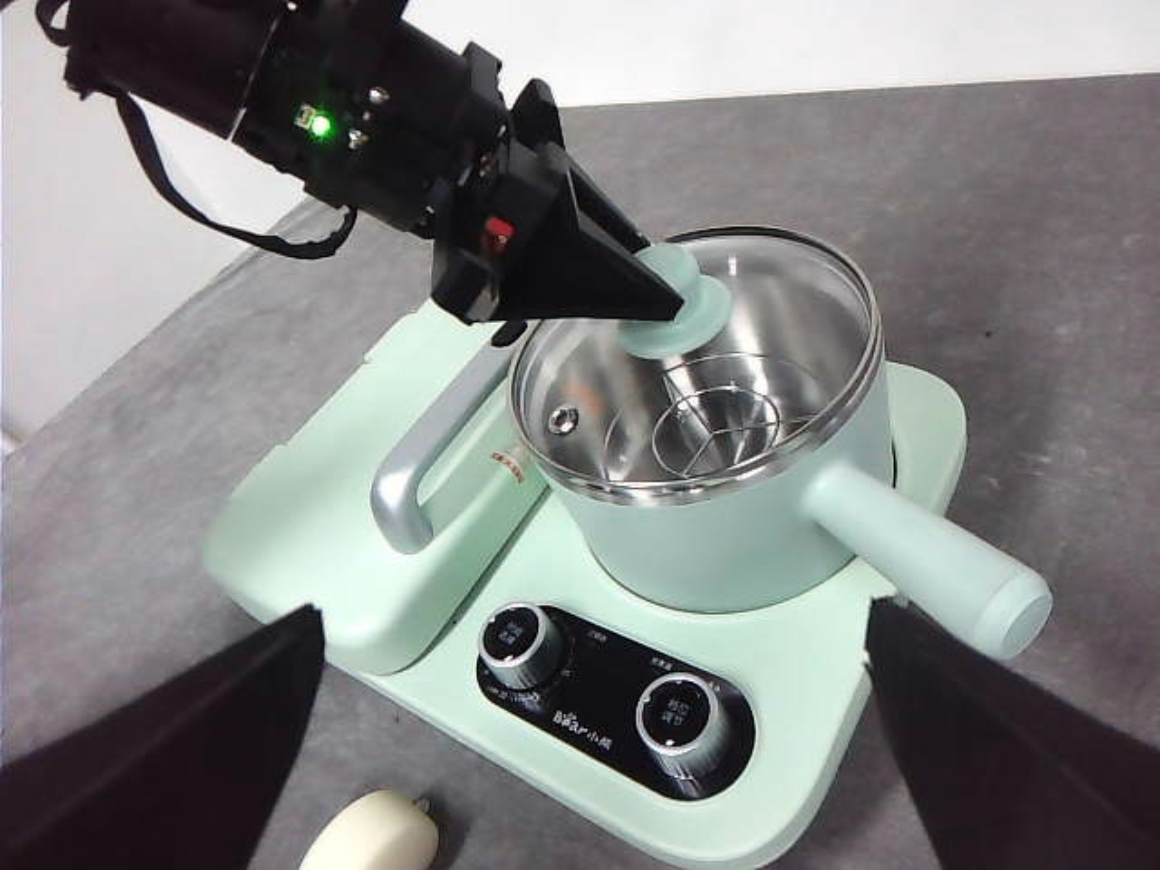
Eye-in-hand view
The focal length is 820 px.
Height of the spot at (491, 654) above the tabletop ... 74 mm
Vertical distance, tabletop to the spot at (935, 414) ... 53 mm
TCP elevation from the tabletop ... 258 mm
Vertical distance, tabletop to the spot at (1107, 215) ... 0 mm
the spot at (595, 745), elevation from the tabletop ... 56 mm
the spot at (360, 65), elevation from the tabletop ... 291 mm
